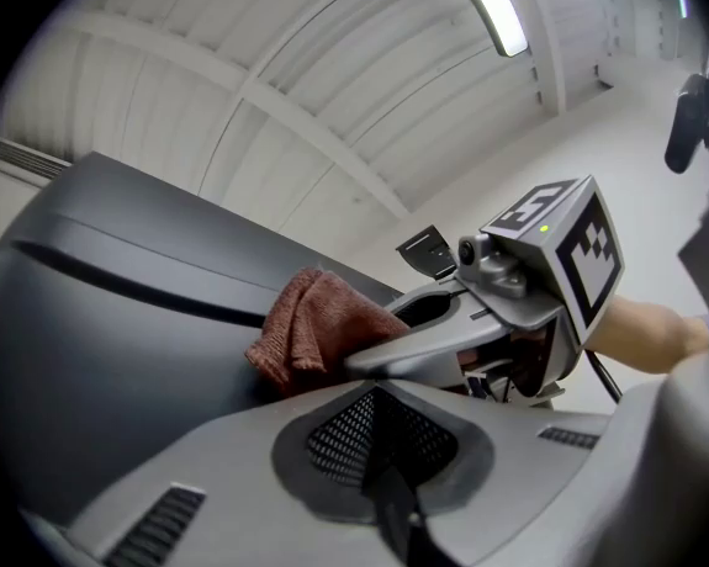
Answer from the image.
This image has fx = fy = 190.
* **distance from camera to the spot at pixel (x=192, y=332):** 3 inches.
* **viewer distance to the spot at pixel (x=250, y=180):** 45 inches.
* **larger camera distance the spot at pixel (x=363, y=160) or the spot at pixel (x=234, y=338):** The spot at pixel (x=363, y=160).
